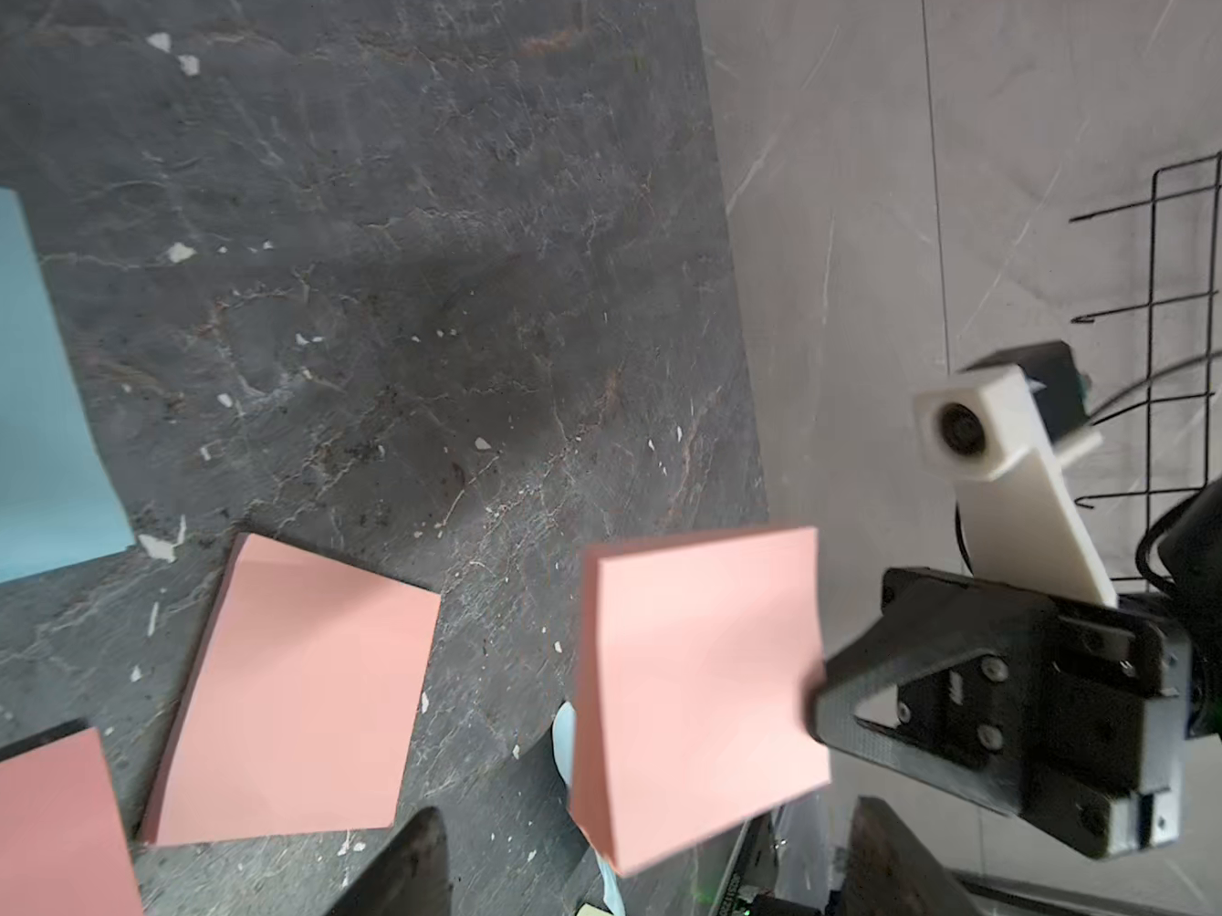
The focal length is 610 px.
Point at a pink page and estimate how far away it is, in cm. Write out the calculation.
Location: (297, 716)
Edge pixels: (191, 685), (406, 755)
Apparent size = √((406 − 191)² + (755 − 685)²) = 226 px
True size ≈ 7.3 cm
Depth = focal length × true size ÷ apparent size = 610 × 7.3 ÷ 226 = 19.7 cm
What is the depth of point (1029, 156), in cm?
51.4
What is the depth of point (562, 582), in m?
0.314
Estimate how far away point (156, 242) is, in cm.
16.3
